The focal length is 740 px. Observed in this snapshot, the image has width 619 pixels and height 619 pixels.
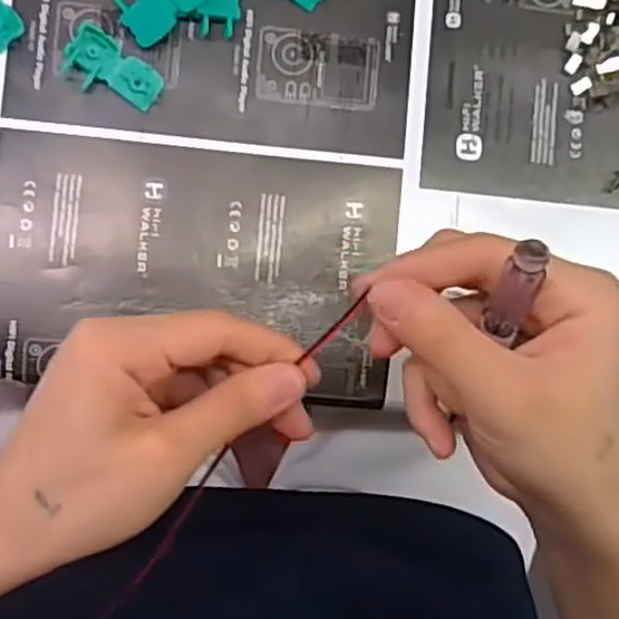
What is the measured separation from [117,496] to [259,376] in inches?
2.37

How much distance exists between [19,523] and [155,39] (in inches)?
8.36

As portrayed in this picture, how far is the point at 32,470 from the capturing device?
0.752 ft

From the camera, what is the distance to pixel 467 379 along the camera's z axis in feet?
0.764

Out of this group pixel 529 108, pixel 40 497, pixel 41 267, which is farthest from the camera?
pixel 529 108

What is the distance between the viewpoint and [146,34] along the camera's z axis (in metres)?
0.323

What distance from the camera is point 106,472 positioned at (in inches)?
8.91

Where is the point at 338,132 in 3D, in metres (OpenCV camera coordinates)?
(0.013, -0.081, 0.341)

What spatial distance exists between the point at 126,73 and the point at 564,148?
0.207 metres

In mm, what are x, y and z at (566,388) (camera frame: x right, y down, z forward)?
(80, 25, 239)

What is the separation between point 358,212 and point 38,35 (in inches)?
6.44

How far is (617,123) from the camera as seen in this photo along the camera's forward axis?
1.195ft

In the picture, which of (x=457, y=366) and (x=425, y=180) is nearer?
(x=457, y=366)

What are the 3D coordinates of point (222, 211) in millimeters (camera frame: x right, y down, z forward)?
(-40, -44, 334)

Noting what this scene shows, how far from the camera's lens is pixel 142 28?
322 mm

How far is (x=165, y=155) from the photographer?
13.00 inches

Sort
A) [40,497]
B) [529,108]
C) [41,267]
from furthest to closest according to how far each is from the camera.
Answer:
[529,108]
[41,267]
[40,497]

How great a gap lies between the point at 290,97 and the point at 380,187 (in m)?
0.058

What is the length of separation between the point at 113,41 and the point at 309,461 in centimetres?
31.1

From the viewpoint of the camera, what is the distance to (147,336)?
9.28 inches

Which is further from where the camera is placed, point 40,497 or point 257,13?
point 257,13

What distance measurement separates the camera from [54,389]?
23.5 centimetres

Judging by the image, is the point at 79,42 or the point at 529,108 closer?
the point at 79,42
